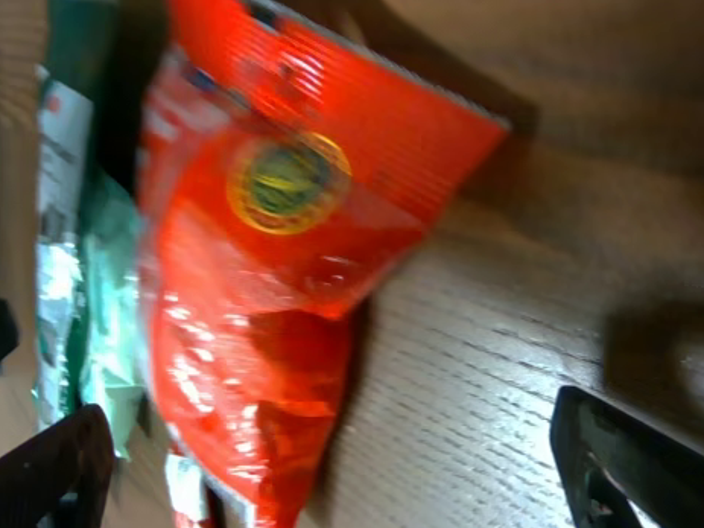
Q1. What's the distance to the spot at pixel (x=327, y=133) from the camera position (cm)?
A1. 11.5

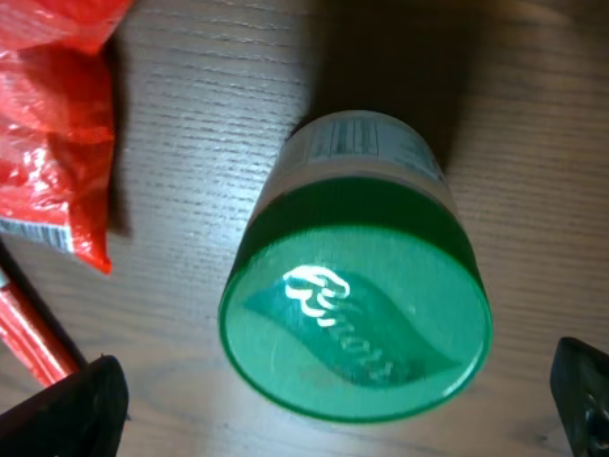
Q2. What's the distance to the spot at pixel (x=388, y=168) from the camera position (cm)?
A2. 11.1

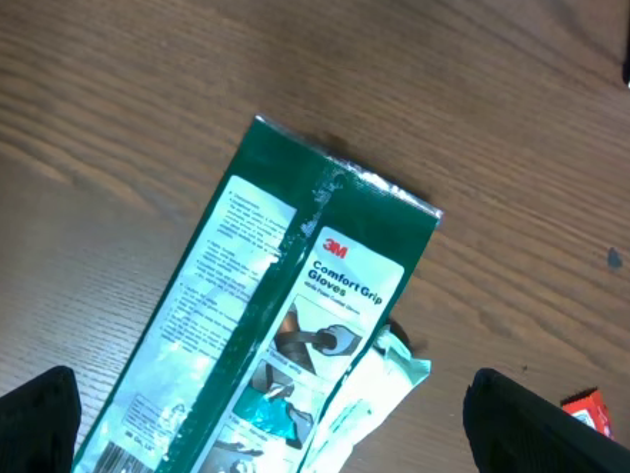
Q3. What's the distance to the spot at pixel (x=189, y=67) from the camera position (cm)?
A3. 30.4

